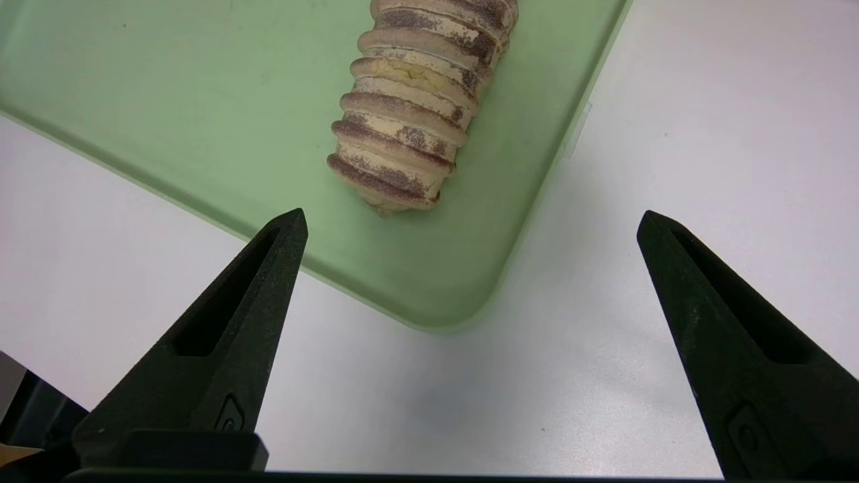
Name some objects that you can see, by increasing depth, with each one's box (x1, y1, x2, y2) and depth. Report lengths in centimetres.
- brown ridged cylindrical object: [327, 0, 519, 213], 19.5 cm
- green tray: [0, 0, 628, 330], 26.0 cm

